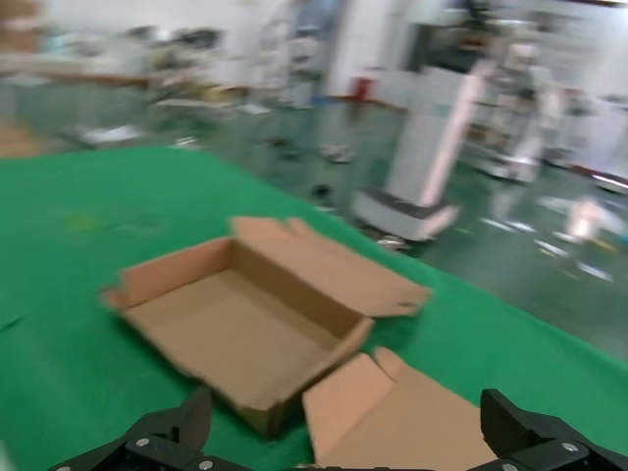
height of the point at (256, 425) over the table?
Approximately 1.8 centimetres.
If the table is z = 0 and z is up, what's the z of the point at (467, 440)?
Approximately 1.5 centimetres.
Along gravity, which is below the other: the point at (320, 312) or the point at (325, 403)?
The point at (320, 312).
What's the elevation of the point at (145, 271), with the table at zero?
Approximately 4.4 centimetres.
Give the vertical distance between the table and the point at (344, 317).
Approximately 3.1 centimetres.
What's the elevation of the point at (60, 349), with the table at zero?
Approximately 0.0 centimetres.
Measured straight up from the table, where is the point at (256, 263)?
Approximately 3.1 centimetres.
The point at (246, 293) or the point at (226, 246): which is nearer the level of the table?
The point at (246, 293).
